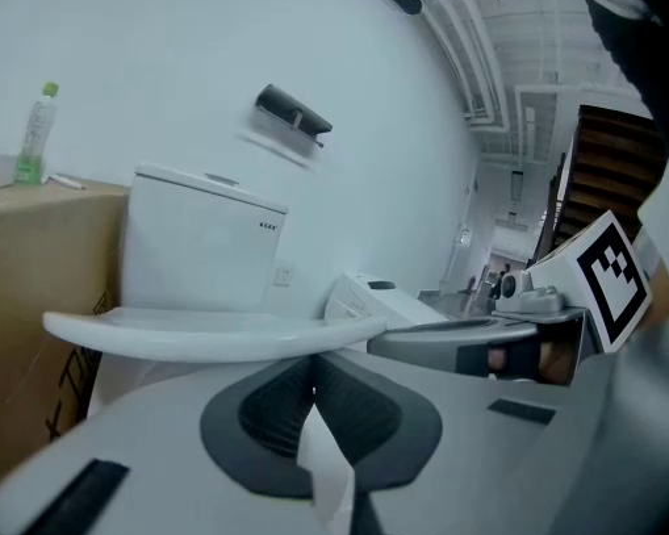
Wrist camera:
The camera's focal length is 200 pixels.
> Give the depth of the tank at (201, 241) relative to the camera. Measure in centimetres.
36.1 centimetres
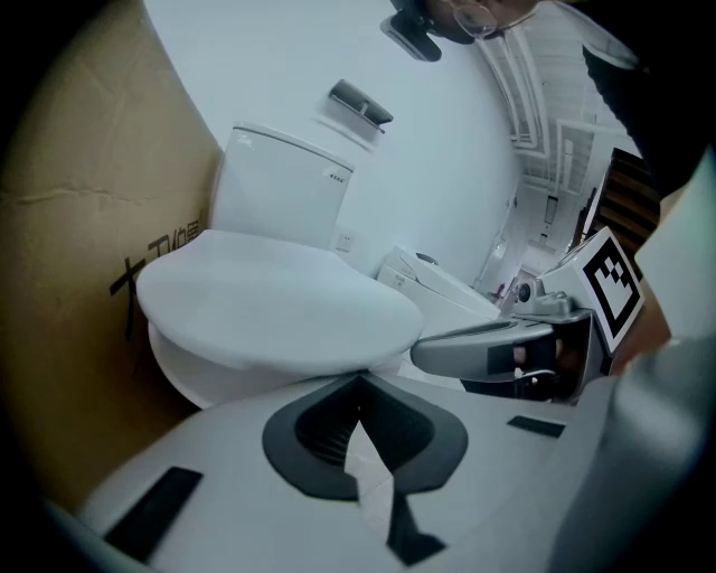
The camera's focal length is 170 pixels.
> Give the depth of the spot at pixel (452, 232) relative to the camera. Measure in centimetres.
134.7 centimetres
